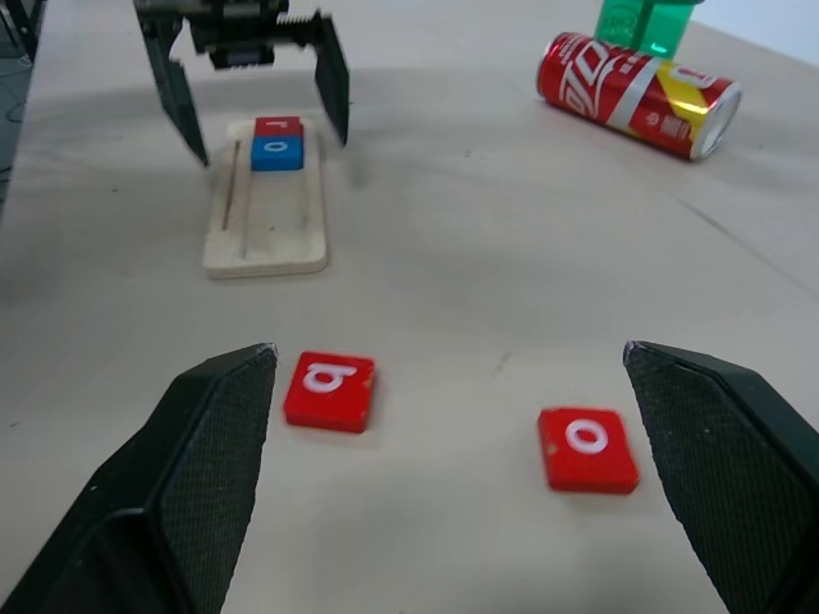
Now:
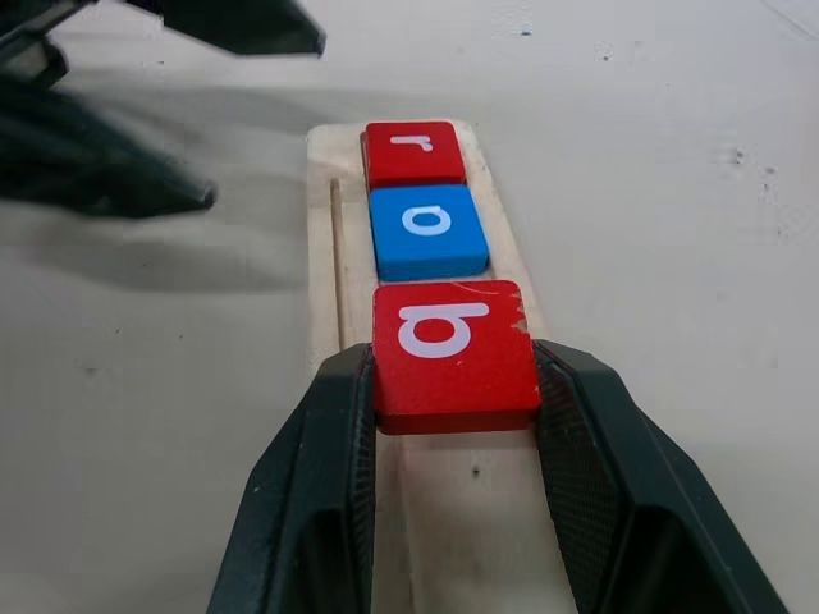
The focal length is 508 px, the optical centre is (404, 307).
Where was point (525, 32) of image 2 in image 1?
hidden
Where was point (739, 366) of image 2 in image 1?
[444, 225]
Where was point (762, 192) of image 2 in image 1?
[467, 158]
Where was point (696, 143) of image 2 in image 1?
[436, 140]
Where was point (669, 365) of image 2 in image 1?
[411, 228]
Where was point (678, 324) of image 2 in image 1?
[417, 214]
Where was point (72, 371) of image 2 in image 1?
[108, 271]
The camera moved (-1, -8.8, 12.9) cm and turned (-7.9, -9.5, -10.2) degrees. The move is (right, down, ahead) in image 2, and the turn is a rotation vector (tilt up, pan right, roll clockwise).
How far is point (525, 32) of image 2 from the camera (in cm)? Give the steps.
Same point in image 1: hidden, so can't triangulate
Estimated depth ≈ 24.8 cm
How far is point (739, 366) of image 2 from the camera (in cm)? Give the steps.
Same point in image 1: (444, 225)
Lens distortion: small
Corrected for the turn = (444, 225) rotated by (7.9, 9.5, 10.2) degrees = (555, 164)
Disparity in y = 164 - 366 = -202 px
Pixels from centre = 164 - 307 = -143 px
Depth = (focal length · move down - pixels from centre · move ahead) / disparity = (508 · (-8.8) - (-143) · 12.9) / (-202) = (-4470.4 - (-1844.7)) / (-202) = -2625.7 / (-202) = 13.0 cm
